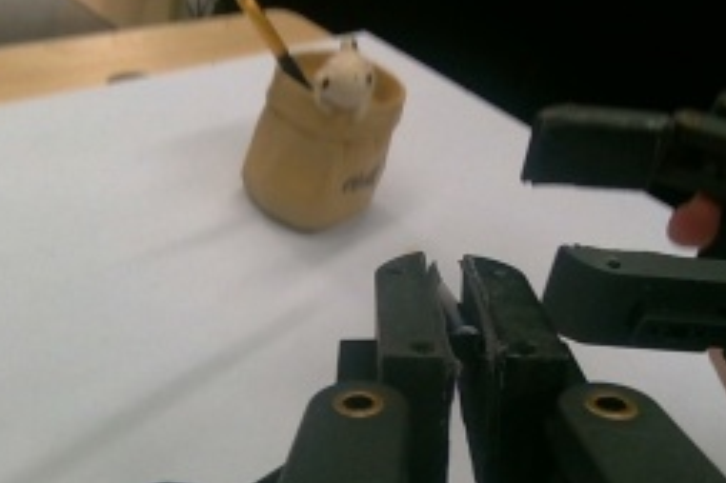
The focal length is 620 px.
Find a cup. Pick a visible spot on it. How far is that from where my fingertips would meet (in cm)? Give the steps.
Where the fingertips would meet: pixel (435, 344), depth ≈ 11.4 cm
Cup: pixel (318, 150), depth ≈ 32.3 cm
Ahead = object depth − fingertip depth = 32.3 − 11.4 = 20.9 cm
Right of the fingertips ≈ -4.3 cm
Down from the fingertips ≈ -8.7 cm
Total distance = √(ahead² + right² + down²) = √(20.9² + (-4.3)² + (-8.7)²) = 23.0 cm
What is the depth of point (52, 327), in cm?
25.9
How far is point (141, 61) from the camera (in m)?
0.483
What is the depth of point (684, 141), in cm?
17.7
